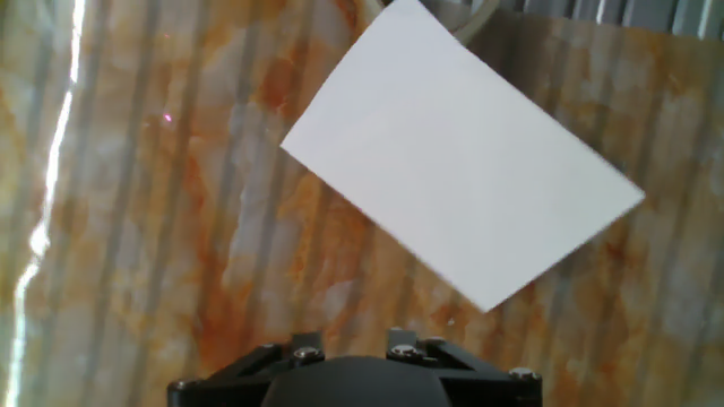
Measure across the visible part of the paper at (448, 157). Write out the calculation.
Actual size ≈ 20.5 cm
Endpoints: (338, 64), (565, 256)
Size in the image = √((565 − 338)² + (256 − 64)²) = 297 px
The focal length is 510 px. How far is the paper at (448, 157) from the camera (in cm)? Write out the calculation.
Depth = focal length × actual size / size in the image = 510 × 20.5 / 297 = 35.2 cm
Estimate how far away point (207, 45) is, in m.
0.399
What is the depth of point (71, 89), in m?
0.403
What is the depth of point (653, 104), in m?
0.397
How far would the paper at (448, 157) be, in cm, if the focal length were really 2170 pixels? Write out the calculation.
Depth = focal length × actual size / size in the image = 2170 × 20.5 / 297 = 149.8 cm
